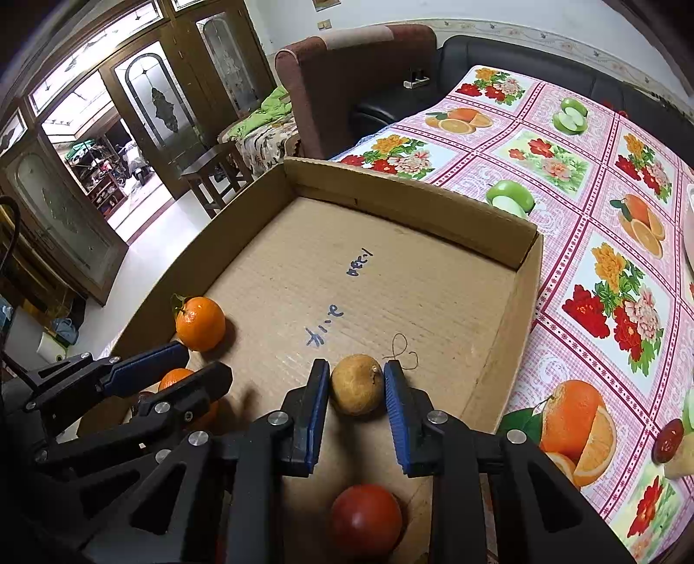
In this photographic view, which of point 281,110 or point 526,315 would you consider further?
point 281,110

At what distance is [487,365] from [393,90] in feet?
4.686

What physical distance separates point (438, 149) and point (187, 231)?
219.0cm

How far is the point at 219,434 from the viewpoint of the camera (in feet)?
0.417

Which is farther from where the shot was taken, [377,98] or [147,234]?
[147,234]

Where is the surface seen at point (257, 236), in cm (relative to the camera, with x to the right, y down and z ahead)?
(-8.0, -5.2, 20.8)

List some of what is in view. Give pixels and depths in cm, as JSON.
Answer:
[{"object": "brown fruit", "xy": [358, 383], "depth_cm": 10.8}]

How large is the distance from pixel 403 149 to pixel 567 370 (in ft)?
0.822

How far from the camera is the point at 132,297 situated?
1578 mm

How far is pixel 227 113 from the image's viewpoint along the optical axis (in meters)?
2.146

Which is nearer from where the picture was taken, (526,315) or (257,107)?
(526,315)

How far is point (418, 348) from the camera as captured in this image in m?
0.136

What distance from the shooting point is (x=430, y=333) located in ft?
0.455

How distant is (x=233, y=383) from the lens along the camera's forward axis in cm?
14.2

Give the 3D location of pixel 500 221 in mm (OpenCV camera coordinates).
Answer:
(83, -44, 131)

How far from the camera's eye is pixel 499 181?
0.640ft

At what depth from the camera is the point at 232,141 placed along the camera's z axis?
55.96 inches

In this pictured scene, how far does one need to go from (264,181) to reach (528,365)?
23.0 centimetres
